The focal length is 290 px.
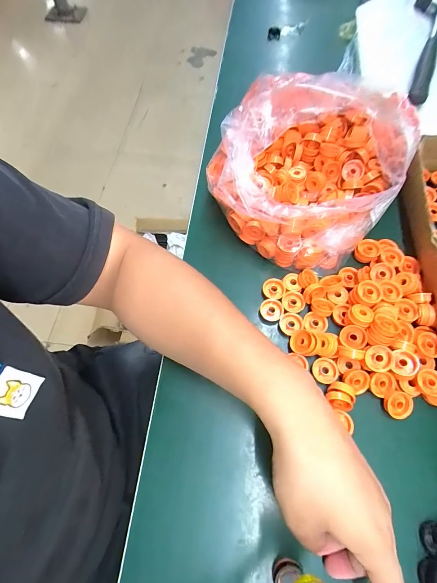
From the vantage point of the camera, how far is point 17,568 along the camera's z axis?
0.241m

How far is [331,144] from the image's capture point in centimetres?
37.8

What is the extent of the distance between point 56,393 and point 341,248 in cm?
33.0

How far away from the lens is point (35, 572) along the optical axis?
0.256 metres

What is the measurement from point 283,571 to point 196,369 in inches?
6.86

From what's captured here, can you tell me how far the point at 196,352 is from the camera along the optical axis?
25.4 centimetres

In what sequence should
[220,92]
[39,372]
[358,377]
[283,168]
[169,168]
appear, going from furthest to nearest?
[169,168], [220,92], [283,168], [358,377], [39,372]

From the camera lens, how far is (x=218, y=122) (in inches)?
41.50

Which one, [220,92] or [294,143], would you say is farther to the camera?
[220,92]

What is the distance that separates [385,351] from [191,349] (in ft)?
0.620

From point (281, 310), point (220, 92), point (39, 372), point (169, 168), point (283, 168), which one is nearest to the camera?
point (39, 372)

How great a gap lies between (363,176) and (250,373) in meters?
0.288

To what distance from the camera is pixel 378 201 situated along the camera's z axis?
0.286 m

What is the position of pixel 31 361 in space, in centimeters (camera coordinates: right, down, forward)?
(-16.0, 6.0, 24.6)

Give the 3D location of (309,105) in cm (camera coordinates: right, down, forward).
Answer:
(11.1, -22.8, 35.4)

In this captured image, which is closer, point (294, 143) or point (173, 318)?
point (173, 318)

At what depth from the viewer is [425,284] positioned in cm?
31.2

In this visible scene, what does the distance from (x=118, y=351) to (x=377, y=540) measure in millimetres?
383

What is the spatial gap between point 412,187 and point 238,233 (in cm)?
20.2

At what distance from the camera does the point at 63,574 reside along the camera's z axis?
0.284m

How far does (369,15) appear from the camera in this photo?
0.507 metres

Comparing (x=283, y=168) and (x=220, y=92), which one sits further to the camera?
(x=220, y=92)

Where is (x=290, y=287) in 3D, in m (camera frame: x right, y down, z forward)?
(0.083, -0.004, 0.336)
